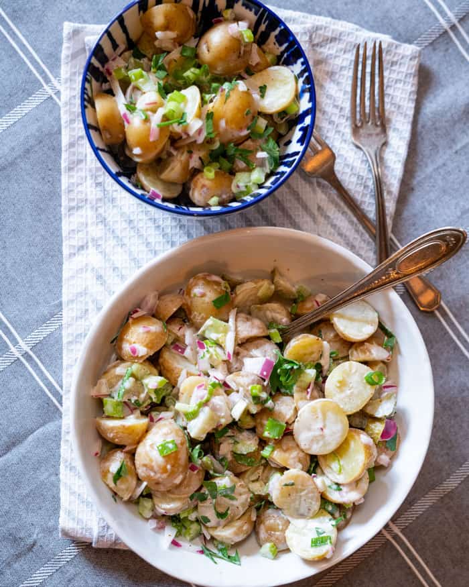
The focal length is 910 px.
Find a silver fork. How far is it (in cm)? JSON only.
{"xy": [372, 138], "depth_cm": 66.7}
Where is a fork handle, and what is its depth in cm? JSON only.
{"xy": [414, 284], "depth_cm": 67.2}
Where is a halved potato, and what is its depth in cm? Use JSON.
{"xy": [349, 457], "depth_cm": 59.8}
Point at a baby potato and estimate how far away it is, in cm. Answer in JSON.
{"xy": [159, 463], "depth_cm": 57.4}
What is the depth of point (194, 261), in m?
0.620
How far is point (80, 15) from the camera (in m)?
0.671
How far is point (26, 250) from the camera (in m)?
0.669
